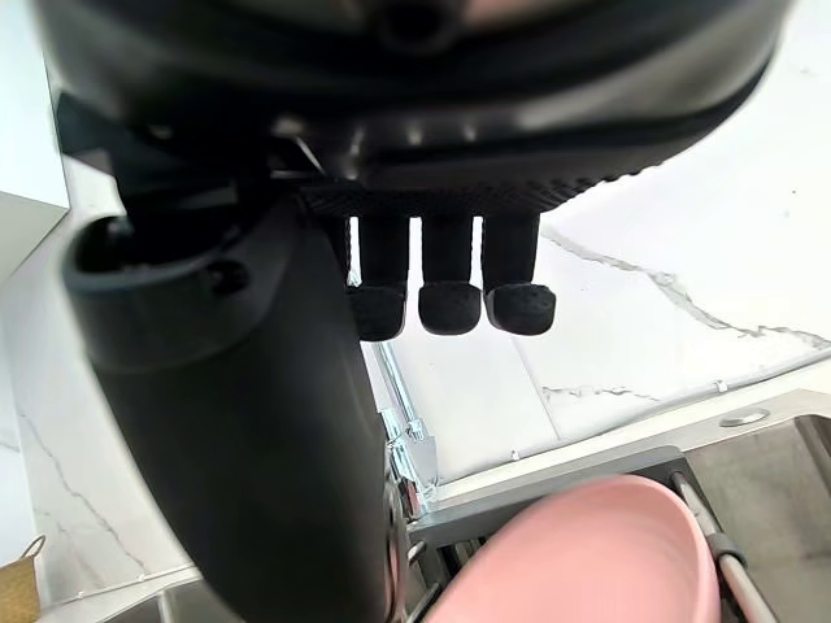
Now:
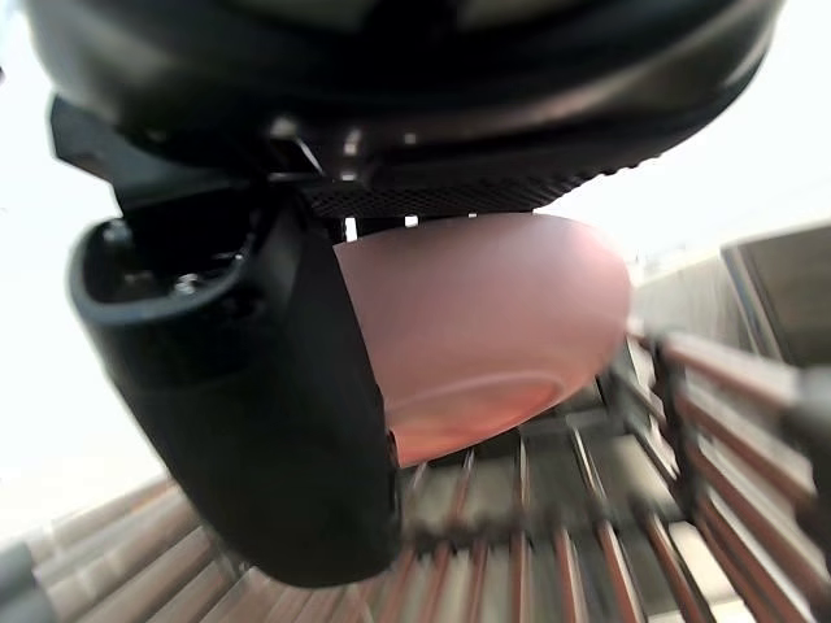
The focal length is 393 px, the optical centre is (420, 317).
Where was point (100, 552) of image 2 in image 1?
out of view
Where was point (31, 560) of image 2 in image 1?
out of view
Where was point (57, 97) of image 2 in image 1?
on the gripper
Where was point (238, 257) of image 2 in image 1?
on the gripper
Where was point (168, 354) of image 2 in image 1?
on the gripper
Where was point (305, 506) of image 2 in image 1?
on the gripper
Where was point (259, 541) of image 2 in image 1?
on the gripper
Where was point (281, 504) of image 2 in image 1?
on the gripper
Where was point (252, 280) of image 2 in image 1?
on the gripper
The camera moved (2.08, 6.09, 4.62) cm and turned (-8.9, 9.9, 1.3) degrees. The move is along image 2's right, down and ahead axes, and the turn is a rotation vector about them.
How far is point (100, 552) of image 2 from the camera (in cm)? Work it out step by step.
In image 1: out of view, so can't triangulate
Estimated depth ≈ 19.0 cm
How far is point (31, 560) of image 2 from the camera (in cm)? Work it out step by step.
In image 1: out of view, so can't triangulate
Estimated depth ≈ 16.7 cm
